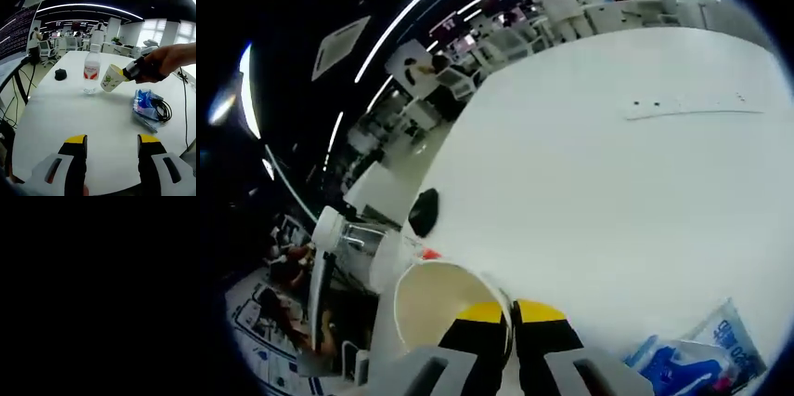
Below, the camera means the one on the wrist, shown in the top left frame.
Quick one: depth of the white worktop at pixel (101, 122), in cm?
About 23.7 cm.
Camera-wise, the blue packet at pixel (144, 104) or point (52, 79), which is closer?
The blue packet at pixel (144, 104).
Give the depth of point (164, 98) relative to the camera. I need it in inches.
About 14.8 in.
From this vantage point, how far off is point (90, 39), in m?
About 2.327 m.
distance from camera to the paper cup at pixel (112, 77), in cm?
About 27.1 cm.
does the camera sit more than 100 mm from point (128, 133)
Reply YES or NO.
YES.
